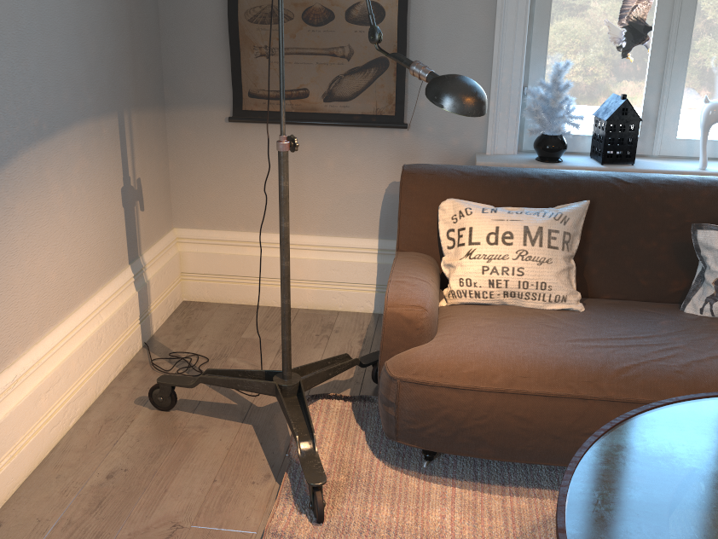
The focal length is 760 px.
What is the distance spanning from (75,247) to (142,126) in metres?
0.73

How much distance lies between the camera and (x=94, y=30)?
8.75ft

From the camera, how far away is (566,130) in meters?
3.23

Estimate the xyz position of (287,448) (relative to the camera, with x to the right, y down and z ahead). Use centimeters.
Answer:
(-24, 59, 253)

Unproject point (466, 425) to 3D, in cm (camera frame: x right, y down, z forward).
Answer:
(31, 45, 221)

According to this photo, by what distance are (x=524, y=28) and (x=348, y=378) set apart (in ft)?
5.19

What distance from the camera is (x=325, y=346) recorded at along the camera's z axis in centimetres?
322

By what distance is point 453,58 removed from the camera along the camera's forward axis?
124 inches

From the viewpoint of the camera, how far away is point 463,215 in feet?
8.60

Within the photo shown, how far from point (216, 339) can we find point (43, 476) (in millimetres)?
1035

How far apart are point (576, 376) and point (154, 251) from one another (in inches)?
76.6

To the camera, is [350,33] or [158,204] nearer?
[350,33]

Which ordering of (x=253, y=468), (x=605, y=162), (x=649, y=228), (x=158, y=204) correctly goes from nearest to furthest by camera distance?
(x=253, y=468) → (x=649, y=228) → (x=605, y=162) → (x=158, y=204)

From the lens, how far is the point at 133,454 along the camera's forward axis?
2483mm

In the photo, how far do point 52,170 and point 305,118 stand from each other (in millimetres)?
1172

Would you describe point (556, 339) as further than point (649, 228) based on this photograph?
No

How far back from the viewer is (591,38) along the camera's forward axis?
3.09 metres

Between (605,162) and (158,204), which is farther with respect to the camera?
(158,204)

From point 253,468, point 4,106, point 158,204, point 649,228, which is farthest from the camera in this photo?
point 158,204

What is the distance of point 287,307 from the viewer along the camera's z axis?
96.3 inches

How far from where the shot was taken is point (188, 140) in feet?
11.2

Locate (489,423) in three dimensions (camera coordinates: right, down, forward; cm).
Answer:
(38, 44, 219)

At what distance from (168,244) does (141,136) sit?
539 mm
